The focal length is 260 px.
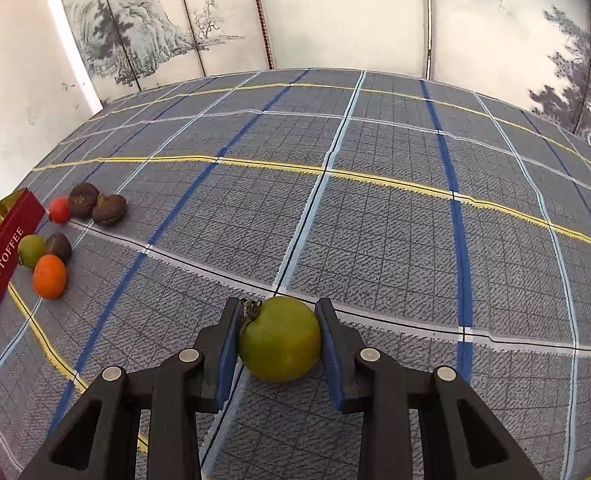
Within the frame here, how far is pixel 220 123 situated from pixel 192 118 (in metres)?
0.065

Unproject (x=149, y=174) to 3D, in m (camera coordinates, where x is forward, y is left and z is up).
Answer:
(0.239, 0.153, 0.070)

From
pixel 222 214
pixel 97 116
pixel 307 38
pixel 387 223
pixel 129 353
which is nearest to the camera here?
pixel 129 353

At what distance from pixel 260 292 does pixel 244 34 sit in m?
0.935

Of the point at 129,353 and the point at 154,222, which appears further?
the point at 154,222

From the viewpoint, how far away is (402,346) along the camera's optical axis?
0.112 metres

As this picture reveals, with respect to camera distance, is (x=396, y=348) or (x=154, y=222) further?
(x=154, y=222)

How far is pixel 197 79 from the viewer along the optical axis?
0.500m

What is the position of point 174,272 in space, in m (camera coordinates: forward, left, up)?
(0.155, 0.078, -0.021)

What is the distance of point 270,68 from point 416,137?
28.25 inches

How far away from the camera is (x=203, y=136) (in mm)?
272

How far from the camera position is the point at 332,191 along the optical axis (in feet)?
0.612

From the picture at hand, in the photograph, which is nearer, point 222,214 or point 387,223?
point 387,223

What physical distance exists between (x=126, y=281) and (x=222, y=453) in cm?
12.8

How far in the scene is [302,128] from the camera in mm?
254

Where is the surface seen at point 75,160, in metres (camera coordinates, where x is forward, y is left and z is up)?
(0.332, 0.397, 0.146)

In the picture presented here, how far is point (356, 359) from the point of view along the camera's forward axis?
0.074 meters

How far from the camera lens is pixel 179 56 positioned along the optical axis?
3.061 feet

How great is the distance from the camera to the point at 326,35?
0.588 meters

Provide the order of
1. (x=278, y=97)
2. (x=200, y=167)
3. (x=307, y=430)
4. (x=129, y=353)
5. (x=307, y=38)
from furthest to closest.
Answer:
(x=307, y=38)
(x=278, y=97)
(x=200, y=167)
(x=129, y=353)
(x=307, y=430)

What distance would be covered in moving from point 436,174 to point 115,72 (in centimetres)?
174.0

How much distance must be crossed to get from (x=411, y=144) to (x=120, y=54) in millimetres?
1613

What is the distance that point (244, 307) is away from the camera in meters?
0.107
